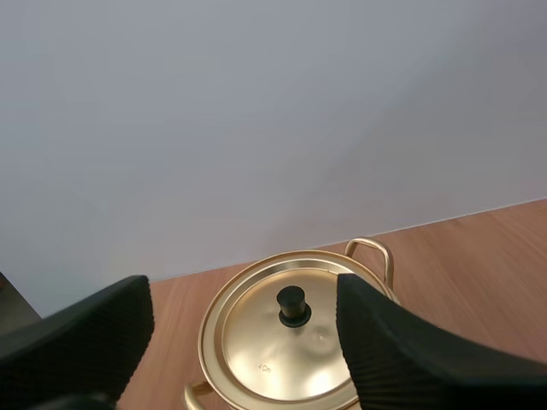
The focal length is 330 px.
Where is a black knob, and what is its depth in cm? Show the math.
Position in the image: (295, 313)
Edge pixels: (291, 286), (296, 326)
Span in pixels = sqrt((296 - 291)**2 + (326 - 286)**2) = 40 px
Actual span ~ 3.2 cm
Depth = focal length * actual span / span in pixels = 330 * 3.2 / 40 = 26.4 cm
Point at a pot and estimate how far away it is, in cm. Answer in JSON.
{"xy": [270, 354], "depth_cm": 25.5}
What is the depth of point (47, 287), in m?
0.501
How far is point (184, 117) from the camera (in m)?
0.380
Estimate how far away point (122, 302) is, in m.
0.099
